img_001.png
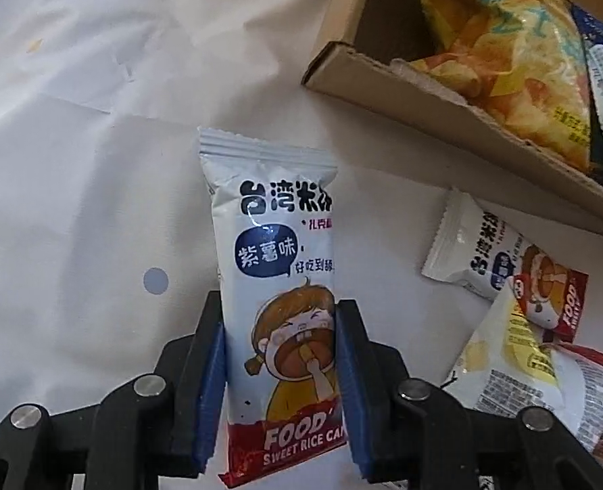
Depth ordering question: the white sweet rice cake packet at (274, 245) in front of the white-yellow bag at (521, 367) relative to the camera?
yes

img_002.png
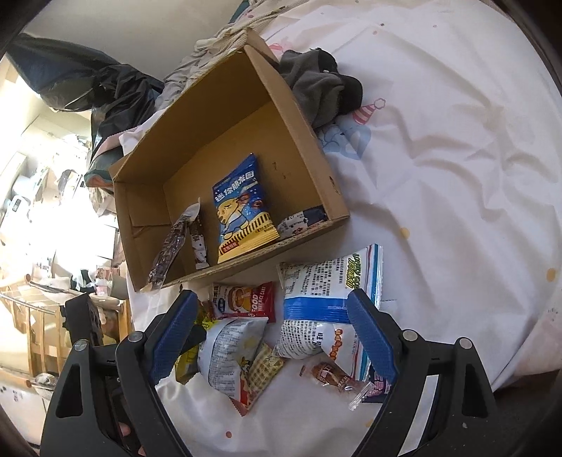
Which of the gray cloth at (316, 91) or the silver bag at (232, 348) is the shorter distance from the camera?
the silver bag

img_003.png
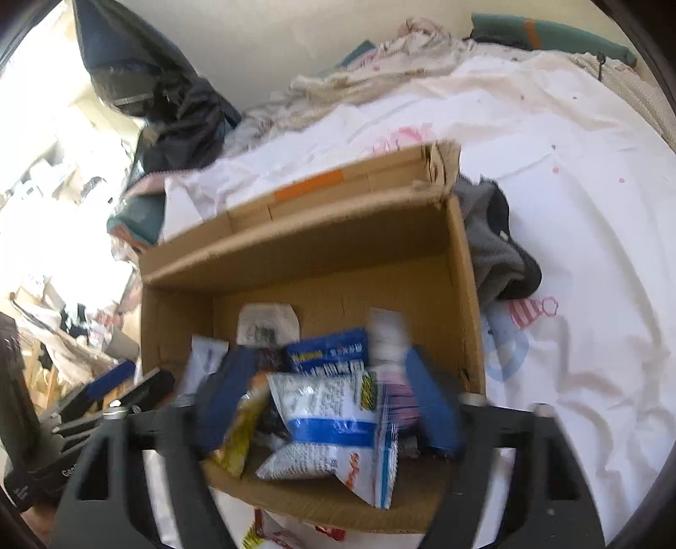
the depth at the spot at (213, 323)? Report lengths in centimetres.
30.0 cm

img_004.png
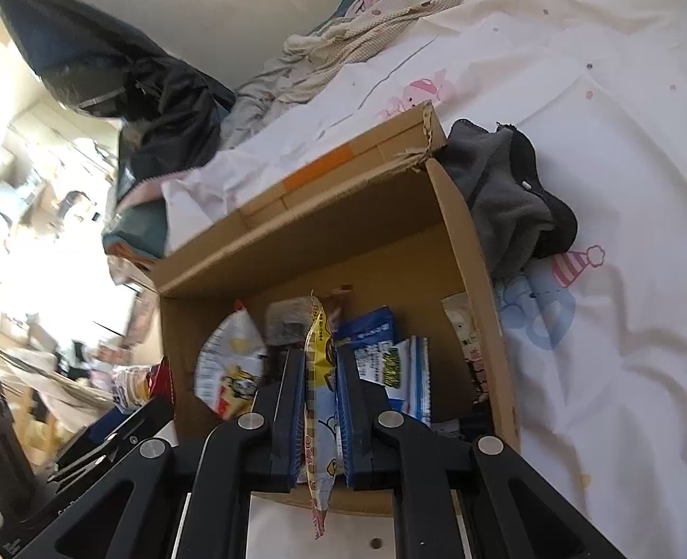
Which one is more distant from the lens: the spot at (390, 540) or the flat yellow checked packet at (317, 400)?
the spot at (390, 540)

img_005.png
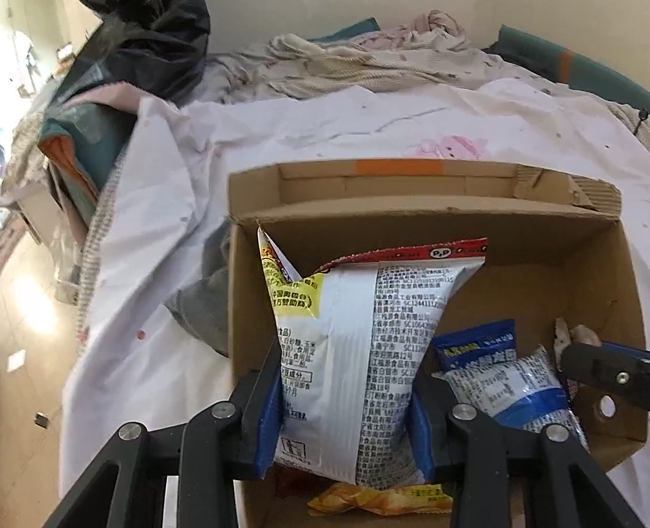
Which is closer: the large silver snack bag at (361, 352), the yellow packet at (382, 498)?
the large silver snack bag

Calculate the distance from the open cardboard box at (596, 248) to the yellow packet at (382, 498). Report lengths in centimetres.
25.1 cm

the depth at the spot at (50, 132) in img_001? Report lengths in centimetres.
14.7 cm

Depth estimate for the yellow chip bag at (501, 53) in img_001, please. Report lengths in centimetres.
12.0 cm

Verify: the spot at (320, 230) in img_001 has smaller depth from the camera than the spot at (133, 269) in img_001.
yes

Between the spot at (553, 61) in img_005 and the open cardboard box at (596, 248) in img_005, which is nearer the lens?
the open cardboard box at (596, 248) in img_005

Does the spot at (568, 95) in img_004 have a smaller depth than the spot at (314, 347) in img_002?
no

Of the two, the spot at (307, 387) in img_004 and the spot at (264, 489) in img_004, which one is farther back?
the spot at (307, 387) in img_004

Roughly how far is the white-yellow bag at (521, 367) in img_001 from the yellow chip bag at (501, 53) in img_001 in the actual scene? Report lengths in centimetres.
11.2 cm

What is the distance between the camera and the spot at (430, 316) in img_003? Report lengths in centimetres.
19.9 cm

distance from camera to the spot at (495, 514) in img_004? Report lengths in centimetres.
4.8 cm

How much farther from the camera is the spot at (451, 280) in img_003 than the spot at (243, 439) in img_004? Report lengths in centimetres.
12.3 cm

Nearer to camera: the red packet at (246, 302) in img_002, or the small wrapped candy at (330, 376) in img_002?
the small wrapped candy

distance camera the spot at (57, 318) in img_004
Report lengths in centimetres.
177.6 cm

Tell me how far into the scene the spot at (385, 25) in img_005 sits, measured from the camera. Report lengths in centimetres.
127.9 cm

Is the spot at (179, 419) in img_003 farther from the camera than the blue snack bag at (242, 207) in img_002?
no

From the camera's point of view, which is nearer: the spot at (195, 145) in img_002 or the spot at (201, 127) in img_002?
the spot at (201, 127) in img_002

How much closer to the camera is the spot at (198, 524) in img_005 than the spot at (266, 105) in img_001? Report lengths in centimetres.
13.3 cm

